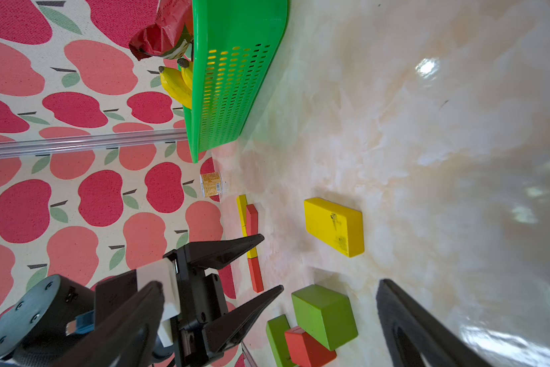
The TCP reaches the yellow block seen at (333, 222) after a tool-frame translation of 5.2 centimetres right, 2.9 centimetres down and 7.9 centimetres forward.
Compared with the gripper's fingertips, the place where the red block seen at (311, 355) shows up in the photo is lower.
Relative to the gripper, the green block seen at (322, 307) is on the right.
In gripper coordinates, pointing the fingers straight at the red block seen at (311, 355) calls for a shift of 4.2 centimetres right and 16.7 centimetres down.
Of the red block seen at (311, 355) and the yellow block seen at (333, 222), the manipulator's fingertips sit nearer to the yellow block.
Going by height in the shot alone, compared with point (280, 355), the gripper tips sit higher.
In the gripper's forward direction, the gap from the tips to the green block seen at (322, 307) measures 5.7 centimetres.
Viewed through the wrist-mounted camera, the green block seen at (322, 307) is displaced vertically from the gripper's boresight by 9.5 centimetres down.
